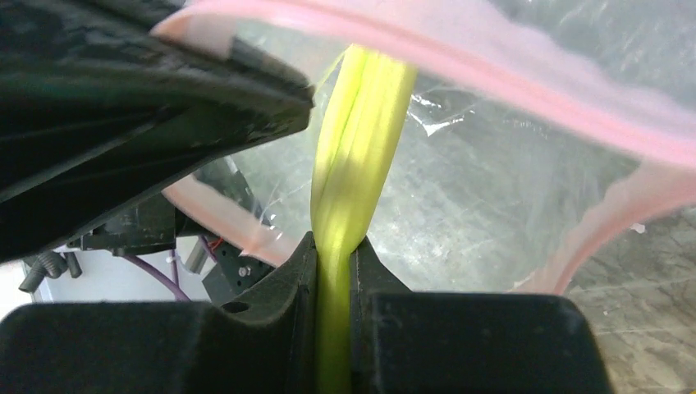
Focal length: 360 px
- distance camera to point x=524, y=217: 26.2 cm
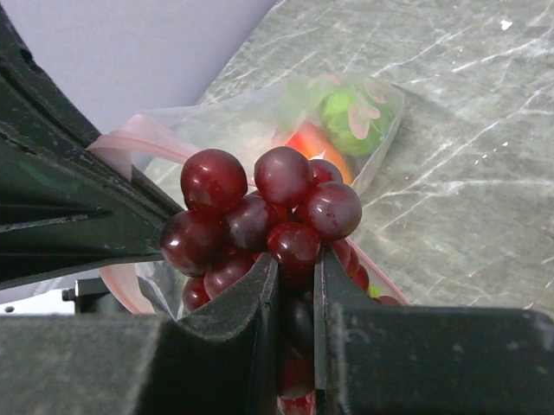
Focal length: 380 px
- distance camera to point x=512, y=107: 33.3 cm
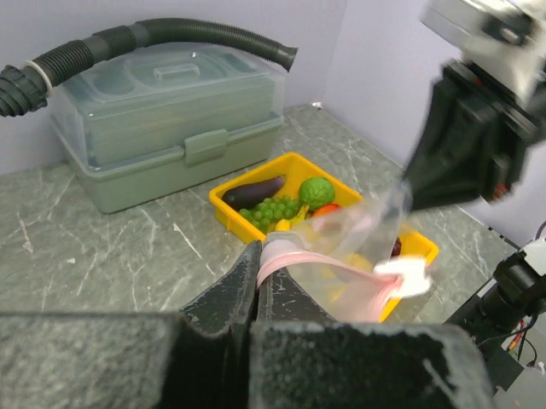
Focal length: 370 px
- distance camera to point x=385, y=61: 97.1 cm
